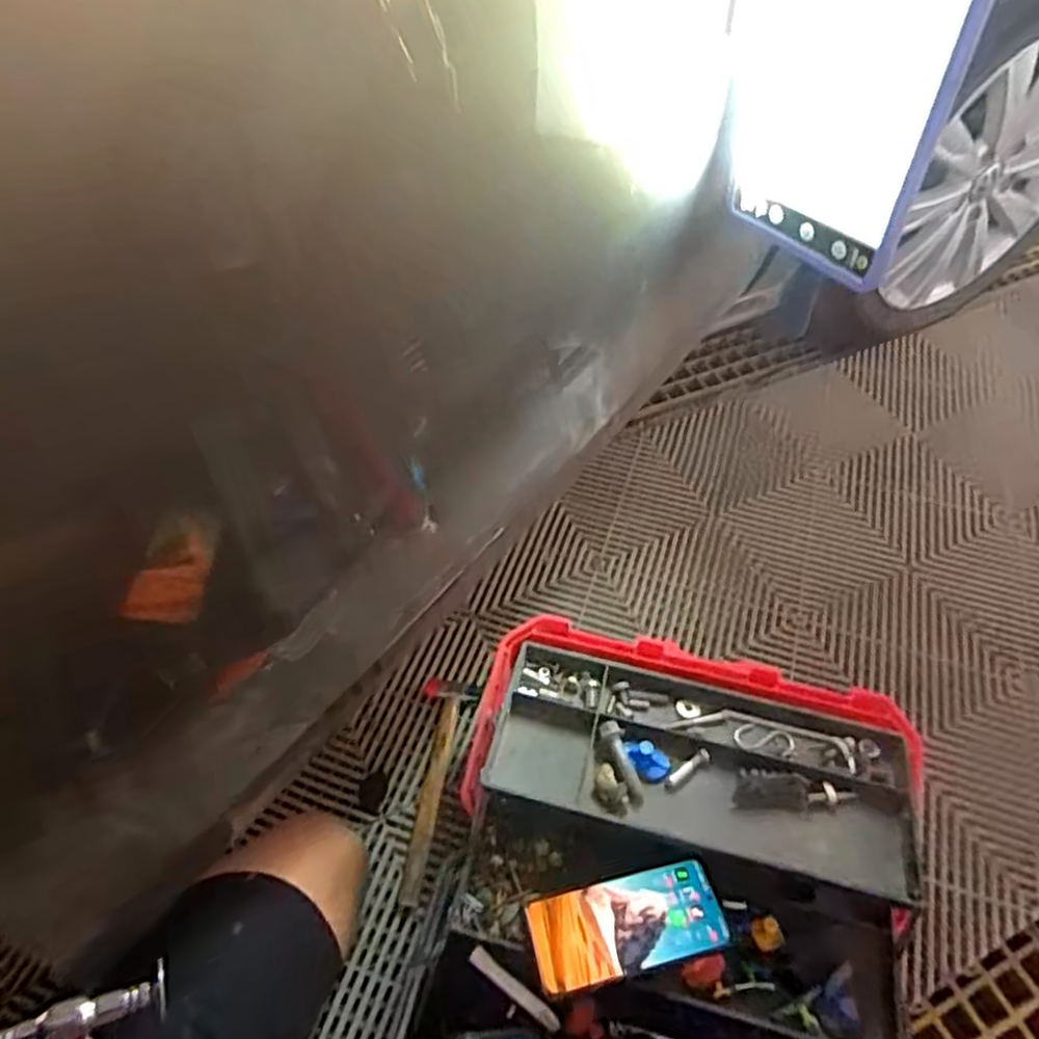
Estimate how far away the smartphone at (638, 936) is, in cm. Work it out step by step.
Opposite edges: (533, 952), (719, 902)
Physical size across the view ≈ 16.0 cm
Apparent size = √((719 − 533)² + (952 − 902)²) = 193 px
Focal length ≈ 720 px
Distance = focal length × physical size / apparent size = 720 × 16.0 / 193 = 59.7 cm
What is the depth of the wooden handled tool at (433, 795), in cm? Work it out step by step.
Opposite edges: (464, 684), (397, 907)
Physical size across the view ≈ 27.1 cm
Apparent size = √((464 − 397)² + (907 − 684)²) = 233 px
Distance = focal length × physical size / apparent size = 720 × 27.1 / 233 = 83.7 cm
